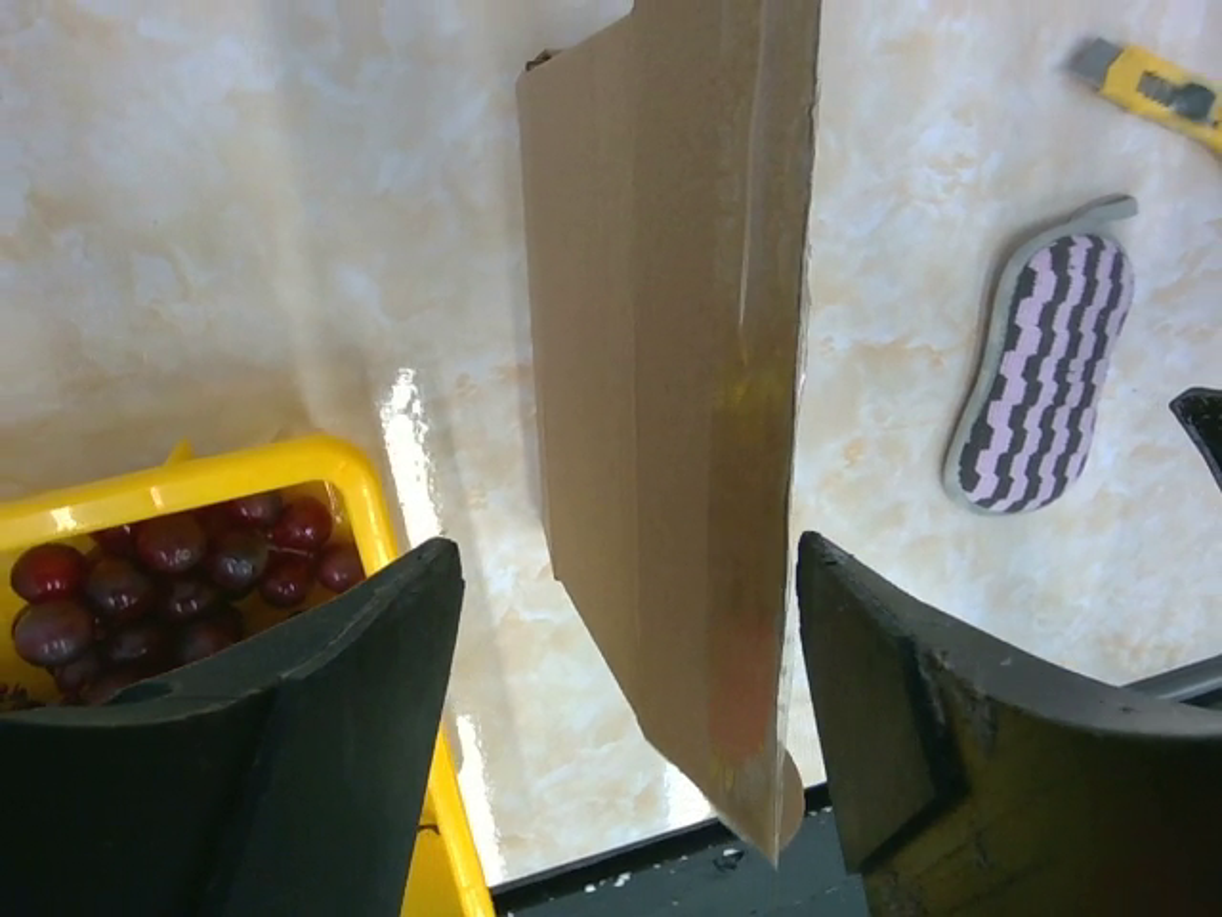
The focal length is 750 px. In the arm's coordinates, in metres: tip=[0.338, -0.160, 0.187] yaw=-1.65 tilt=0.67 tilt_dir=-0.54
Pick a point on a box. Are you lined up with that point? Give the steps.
Box: at (707, 96)
Spot straight below the gripper: (491, 397)
Gap right in the picture ≈ 0.024 m
Gap up in the picture ≈ 0.088 m
Picture right, in the arm's axes = (cos(yaw), sin(yaw)) = (cos(-1.65), sin(-1.65)) = (-0.079, -0.997)
Picture up, in the arm's axes = (-sin(yaw), cos(yaw)) = (0.997, -0.079)
Move = gap right × picture right + gap up × picture up = 0.024 × (-0.079, -0.997) + 0.088 × (0.997, -0.079) = (0.086, -0.031) m
Target = tip + move = (0.338, -0.160) + (0.086, -0.031) = (0.424, -0.191) m
Distance to move = √(0.086² + (-0.031)²) = 0.091 m
Lined up (within 0.02 m)? 0.091 ≥ 0.02, so no
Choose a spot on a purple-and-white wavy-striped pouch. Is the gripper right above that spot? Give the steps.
Purple-and-white wavy-striped pouch: at (1020, 447)
Spot straight below the gripper: (491, 397)
Gap right in the picture ≈ 0.264 m
Gap up in the picture ≈ -0.040 m
Picture right, in the arm's axes = (cos(yaw), sin(yaw)) = (cos(-1.65), sin(-1.65)) = (-0.079, -0.997)
Picture up, in the arm's axes = (-sin(yaw), cos(yaw)) = (0.997, -0.079)
Move = gap right × picture right + gap up × picture up = 0.264 × (-0.079, -0.997) + (-0.040) × (0.997, -0.079) = (-0.061, -0.260) m
Target = tip + move = (0.338, -0.160) + (-0.061, -0.260) = (0.277, -0.420) m
Distance to move = √((-0.061)² + (-0.260)²) = 0.267 m
Lined up (within 0.02 m)? 0.267 ≥ 0.02, so no
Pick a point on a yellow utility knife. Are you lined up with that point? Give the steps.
Yellow utility knife: at (1135, 77)
Spot straight below the gripper: (491, 397)
Gap right in the picture ≈ 0.299 m
Gap up in the picture ≈ 0.133 m
Picture right, in the arm's axes = (cos(yaw), sin(yaw)) = (cos(-1.65), sin(-1.65)) = (-0.079, -0.997)
Picture up, in the arm's axes = (-sin(yaw), cos(yaw)) = (0.997, -0.079)
Move = gap right × picture right + gap up × picture up = 0.299 × (-0.079, -0.997) + 0.133 × (0.997, -0.079) = (0.109, -0.309) m
Target = tip + move = (0.338, -0.160) + (0.109, -0.309) = (0.447, -0.469) m
Distance to move = √(0.109² + (-0.309)²) = 0.328 m
Lined up (within 0.02 m)? 0.328 ≥ 0.02, so no
